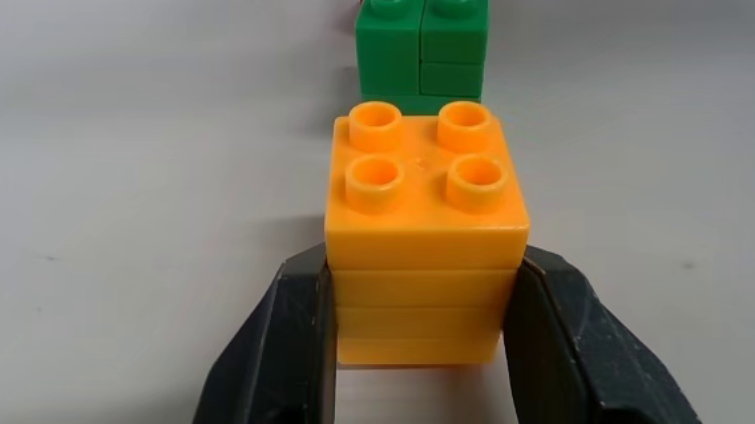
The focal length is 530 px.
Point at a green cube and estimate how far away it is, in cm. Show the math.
Position in the image: (388, 24)
Opposite edges: (357, 21), (419, 27)
Span in pixels = √((419 − 357)² + (27 − 21)²) = 62 px
True span ≈ 1.6 cm
Distance from the camera = focal length × true span / span in pixels = 530 × 1.6 / 62 = 13.7 cm
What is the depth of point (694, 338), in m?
0.091
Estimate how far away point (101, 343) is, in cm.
10.3
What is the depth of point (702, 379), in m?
0.085
